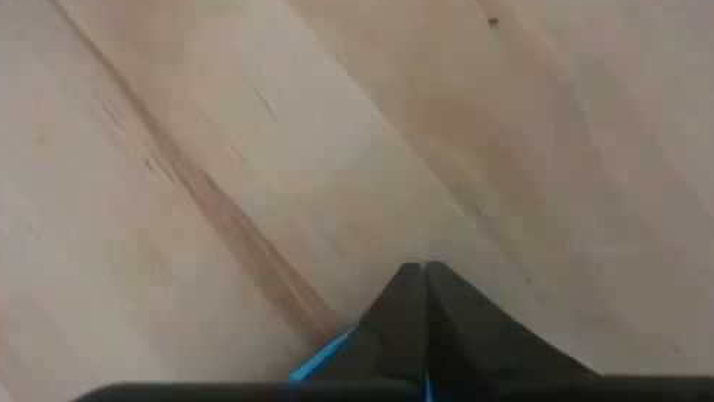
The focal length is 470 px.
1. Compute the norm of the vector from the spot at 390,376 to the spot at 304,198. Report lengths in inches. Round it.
That's roughly 3 inches.
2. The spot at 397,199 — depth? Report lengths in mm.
Approximately 119 millimetres.
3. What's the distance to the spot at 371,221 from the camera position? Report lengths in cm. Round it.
Depth: 12 centimetres.
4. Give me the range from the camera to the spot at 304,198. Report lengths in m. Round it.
About 0.12 metres from the camera.
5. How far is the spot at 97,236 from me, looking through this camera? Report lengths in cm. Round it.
The spot at 97,236 sits about 14 centimetres away.
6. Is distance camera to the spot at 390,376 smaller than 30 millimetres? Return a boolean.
False
